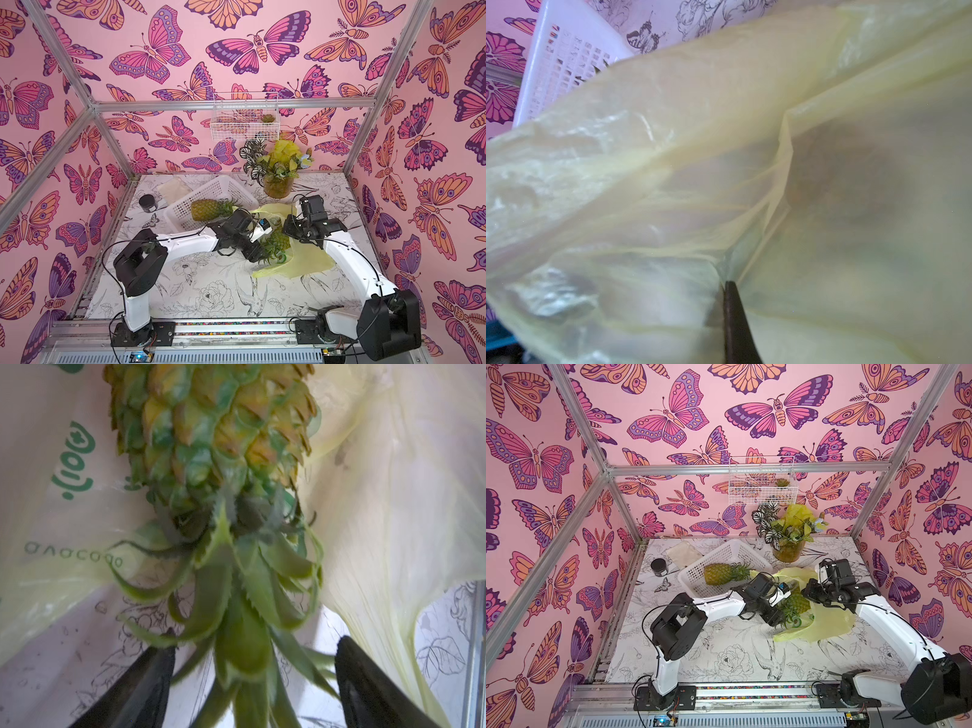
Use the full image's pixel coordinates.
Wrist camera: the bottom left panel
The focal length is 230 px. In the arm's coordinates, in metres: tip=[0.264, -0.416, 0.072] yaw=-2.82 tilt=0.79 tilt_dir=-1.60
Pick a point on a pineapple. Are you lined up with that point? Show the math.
Pineapple: at (209, 421)
Spot straight below the gripper: (227, 625)
Offset right in the image ≈ -0.026 m
Offset up in the image ≈ 0.077 m
Image right, in the arm's axes = (cos(yaw), sin(yaw)) = (cos(-2.82), sin(-2.82)) = (-0.949, -0.316)
Image up, in the arm's axes = (-sin(yaw), cos(yaw)) = (0.316, -0.949)
Move = offset right · image right + offset up · image up = -0.026 · (-0.949, -0.316) + 0.077 · (0.316, -0.949) = (0.049, -0.065) m
New position = tip + move = (0.264, -0.416) + (0.049, -0.065) = (0.313, -0.481) m
Distance to move = √(0.049² + (-0.065)²) = 0.081 m
Lined up (within 0.02 m)? 0.081 ≥ 0.02, so no
